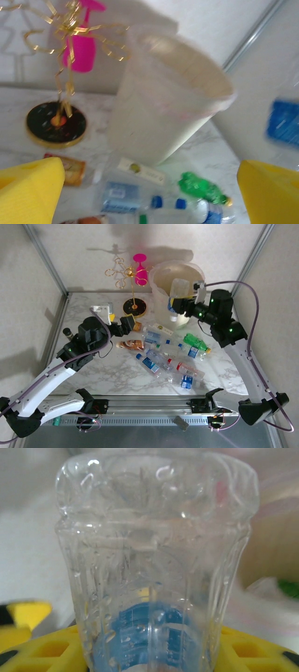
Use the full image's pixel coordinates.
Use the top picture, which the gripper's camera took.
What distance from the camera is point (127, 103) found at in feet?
1.361

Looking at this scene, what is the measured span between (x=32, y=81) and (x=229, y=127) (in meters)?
0.811

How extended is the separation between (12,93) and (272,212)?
25.28 inches

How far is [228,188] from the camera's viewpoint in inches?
24.07

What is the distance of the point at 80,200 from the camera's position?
1.332ft

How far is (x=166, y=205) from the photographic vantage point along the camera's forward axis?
46.9cm

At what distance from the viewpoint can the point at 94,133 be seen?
54.6 centimetres

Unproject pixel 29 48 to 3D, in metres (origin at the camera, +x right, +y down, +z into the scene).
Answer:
(-0.326, -0.171, 0.495)

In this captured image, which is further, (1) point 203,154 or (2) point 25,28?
(1) point 203,154

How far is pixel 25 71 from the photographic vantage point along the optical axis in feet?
1.763

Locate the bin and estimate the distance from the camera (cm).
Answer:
[158, 106], 35.9 cm

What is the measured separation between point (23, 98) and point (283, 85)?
0.875 m

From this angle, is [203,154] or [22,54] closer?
[22,54]

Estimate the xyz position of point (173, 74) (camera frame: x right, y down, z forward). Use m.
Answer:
(0.044, -0.064, 0.324)

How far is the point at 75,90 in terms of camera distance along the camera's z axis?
64.5cm

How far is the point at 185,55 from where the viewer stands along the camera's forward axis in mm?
538

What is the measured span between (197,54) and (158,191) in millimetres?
391

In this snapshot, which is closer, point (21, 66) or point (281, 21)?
point (21, 66)
